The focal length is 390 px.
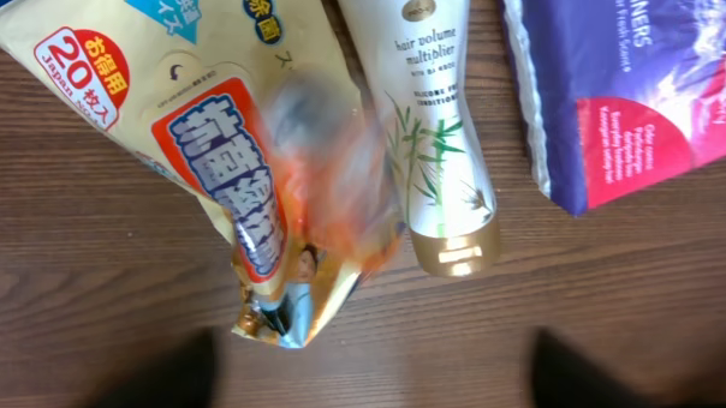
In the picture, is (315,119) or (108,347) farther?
(108,347)

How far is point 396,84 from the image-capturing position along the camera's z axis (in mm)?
160

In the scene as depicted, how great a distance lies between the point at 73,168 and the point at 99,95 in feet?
0.269

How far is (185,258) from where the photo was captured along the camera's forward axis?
9.75 inches

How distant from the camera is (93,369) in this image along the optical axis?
0.963ft

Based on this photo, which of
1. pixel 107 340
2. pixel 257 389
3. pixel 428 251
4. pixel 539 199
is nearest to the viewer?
pixel 428 251

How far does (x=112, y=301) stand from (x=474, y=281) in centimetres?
24.8

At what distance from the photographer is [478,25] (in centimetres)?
18.9

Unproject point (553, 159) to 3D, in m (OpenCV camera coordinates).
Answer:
(0.089, -0.021, 0.182)

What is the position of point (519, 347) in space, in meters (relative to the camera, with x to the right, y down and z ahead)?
(0.128, 0.117, 0.314)

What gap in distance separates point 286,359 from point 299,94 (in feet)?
0.725

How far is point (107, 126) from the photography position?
16.1 centimetres

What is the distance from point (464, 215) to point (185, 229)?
16.4 centimetres

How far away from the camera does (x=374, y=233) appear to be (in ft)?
0.613

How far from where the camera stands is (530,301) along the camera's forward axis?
0.288m

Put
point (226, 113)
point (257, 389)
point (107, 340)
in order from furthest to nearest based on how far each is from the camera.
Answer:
point (257, 389) > point (107, 340) > point (226, 113)

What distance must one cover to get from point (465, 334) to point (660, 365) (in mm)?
193

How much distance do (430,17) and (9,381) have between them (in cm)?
38.7

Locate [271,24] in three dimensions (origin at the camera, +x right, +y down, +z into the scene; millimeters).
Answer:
(-35, -69, 150)

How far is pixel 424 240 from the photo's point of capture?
19.6 centimetres

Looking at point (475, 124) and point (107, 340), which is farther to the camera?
point (107, 340)

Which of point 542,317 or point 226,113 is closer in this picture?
point 226,113

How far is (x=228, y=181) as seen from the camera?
15.5 centimetres
